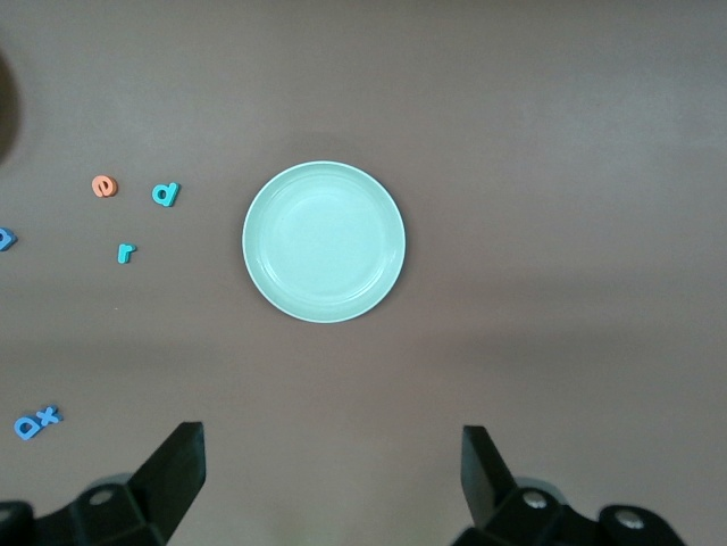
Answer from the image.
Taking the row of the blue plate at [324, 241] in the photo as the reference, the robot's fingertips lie below it.
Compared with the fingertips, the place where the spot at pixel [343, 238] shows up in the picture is higher.
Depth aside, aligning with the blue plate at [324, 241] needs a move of 39 mm left and 55 mm up.
